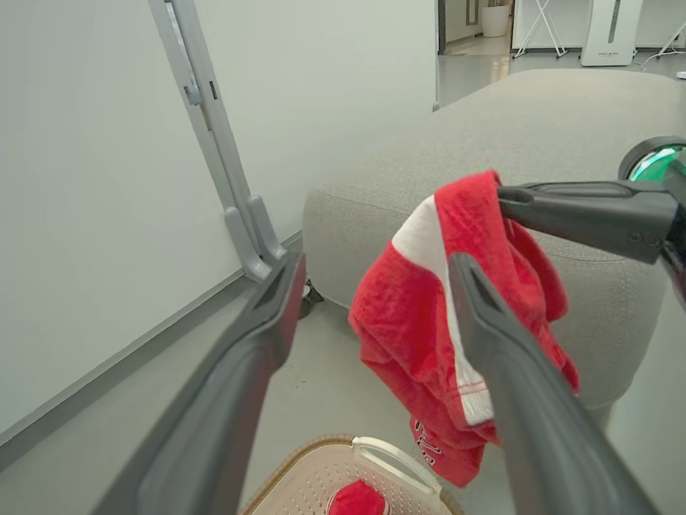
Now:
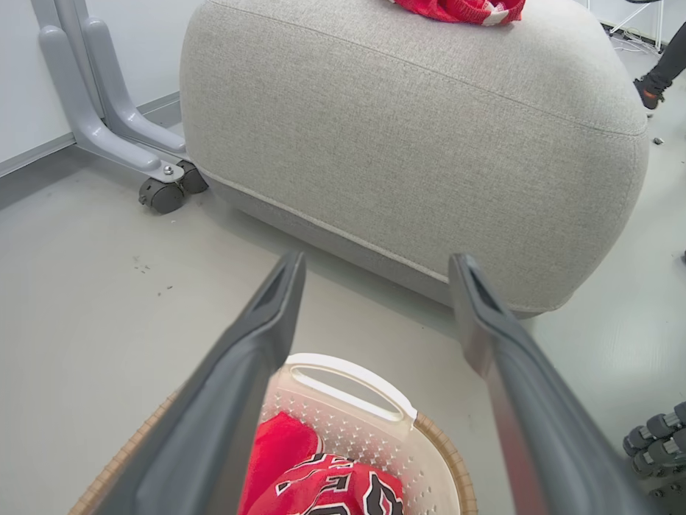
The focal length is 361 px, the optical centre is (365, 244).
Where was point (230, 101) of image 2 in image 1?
[330, 251]
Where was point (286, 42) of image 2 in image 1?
[358, 216]
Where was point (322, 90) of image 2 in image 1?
[381, 245]
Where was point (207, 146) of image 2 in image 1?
[320, 278]
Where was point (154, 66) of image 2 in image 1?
[292, 213]
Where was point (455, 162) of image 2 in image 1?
hidden
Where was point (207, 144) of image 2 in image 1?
[319, 276]
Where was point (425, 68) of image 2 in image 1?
hidden
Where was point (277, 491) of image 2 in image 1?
out of view
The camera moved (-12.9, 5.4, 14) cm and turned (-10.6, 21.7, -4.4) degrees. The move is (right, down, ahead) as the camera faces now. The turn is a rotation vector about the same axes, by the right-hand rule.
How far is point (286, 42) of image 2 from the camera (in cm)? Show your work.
In image 1: (358, 216)
Lens distortion: small
Corrected for the turn = (358, 216) rotated by (10.6, -21.7, 4.4) degrees = (215, 135)
Disparity in y = 135 − 42 = 93 px
Pixels from centre = 135 − 244 = -109 px
Depth = (focal length × move down − pixels from centre × move ahead) / disparity = (361 × 5.4 − (-109) × 14) / 93 = (1949.4 − (-1526)) / 93 = 3475.4 / 93 = 37.4 cm
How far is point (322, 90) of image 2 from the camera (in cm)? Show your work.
In image 1: (381, 245)
Lens distortion: small
Corrected for the turn = (381, 245) rotated by (10.6, -21.7, 4.4) degrees = (241, 171)
Disparity in x = 241 − 322 = -81 px
Pixels from centre = 241 − 365 = -124 px
Depth = (focal length × move right − pixels from centre × move ahead) / disparity = (361 × (-12.9) − (-124) × 14) / (-81) = (-4656.9 − (-1736)) / (-81) = -2920.9 / (-81) = 36.1 cm
